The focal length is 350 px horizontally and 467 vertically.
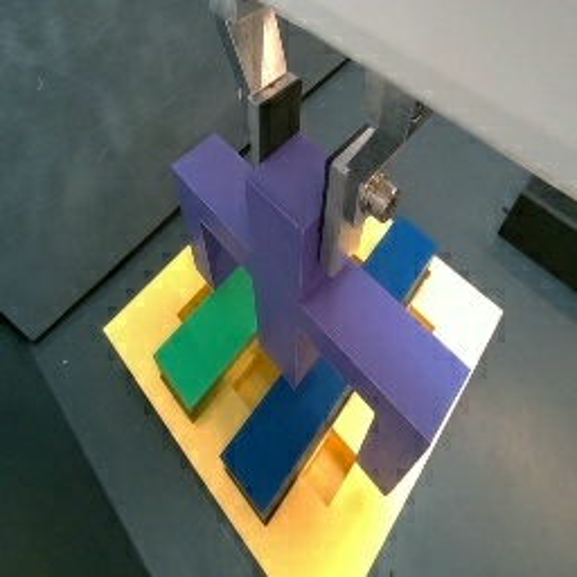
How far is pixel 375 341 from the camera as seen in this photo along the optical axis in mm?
145

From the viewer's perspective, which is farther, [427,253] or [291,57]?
[291,57]

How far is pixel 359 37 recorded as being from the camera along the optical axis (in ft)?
0.240

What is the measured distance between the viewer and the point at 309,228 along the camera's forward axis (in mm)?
127

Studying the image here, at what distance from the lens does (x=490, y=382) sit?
0.316m

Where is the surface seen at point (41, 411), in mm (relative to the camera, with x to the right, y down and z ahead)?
(-195, 73, 284)

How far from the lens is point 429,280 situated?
0.973ft

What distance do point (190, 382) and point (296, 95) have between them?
155 mm

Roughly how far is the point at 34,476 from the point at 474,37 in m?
0.286

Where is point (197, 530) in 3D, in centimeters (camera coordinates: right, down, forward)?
(-6.5, 13.8, 26.9)

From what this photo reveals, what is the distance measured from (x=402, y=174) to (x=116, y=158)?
32.2 centimetres

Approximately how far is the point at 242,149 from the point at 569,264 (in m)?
0.368

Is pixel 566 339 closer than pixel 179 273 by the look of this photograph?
No

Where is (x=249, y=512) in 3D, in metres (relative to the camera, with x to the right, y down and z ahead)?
(-0.021, 0.107, 0.226)

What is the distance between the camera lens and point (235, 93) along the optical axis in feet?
1.389

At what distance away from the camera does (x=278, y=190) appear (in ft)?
0.437

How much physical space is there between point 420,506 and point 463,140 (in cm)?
34.7

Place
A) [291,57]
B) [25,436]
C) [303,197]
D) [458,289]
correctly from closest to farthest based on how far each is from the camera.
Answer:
1. [303,197]
2. [25,436]
3. [458,289]
4. [291,57]

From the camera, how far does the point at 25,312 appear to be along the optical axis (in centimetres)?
32.6

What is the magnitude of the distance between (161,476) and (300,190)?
23.2 cm

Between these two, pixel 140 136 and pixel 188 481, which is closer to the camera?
pixel 188 481

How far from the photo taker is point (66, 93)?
332 mm

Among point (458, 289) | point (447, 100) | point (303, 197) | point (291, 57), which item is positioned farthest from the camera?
point (291, 57)
